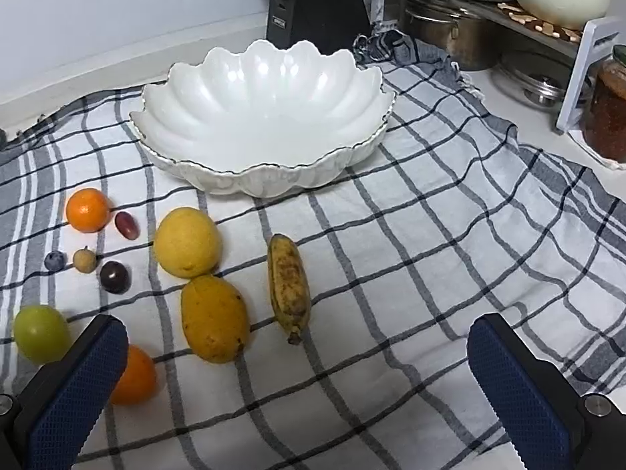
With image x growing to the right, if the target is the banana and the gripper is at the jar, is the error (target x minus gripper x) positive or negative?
Negative
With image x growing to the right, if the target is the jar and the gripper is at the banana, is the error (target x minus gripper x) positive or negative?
Positive
